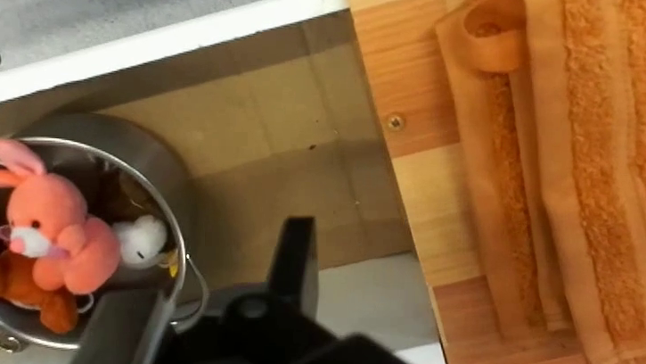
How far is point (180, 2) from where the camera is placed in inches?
33.33

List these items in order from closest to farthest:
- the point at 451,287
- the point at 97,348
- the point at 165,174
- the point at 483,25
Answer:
the point at 97,348
the point at 483,25
the point at 451,287
the point at 165,174

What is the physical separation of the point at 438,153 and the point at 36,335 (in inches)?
9.52

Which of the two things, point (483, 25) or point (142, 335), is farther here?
point (483, 25)

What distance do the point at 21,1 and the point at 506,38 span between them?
0.79 m

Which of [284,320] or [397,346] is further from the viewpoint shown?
[397,346]

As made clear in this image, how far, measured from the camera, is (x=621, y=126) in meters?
0.24

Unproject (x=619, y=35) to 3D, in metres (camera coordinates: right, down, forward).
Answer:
(0.109, -0.054, 0.229)

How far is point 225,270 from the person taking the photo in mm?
402

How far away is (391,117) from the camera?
0.27 metres

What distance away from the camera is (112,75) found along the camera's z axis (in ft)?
1.19

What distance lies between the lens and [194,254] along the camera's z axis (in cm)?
39.6

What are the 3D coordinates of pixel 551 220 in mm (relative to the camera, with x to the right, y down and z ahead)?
(92, 16, 255)

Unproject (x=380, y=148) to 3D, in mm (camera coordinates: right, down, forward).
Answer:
(32, -19, 367)

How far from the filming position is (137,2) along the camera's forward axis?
851 mm

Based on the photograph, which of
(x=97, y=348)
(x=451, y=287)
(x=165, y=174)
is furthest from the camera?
(x=165, y=174)

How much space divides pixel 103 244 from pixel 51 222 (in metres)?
0.03

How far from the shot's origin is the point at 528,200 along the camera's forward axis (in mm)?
261

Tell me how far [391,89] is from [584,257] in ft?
0.34

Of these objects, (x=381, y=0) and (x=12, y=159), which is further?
(x=12, y=159)

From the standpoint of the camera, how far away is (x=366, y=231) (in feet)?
1.27

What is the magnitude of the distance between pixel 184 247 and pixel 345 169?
9.6 centimetres

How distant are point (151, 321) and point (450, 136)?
0.602ft
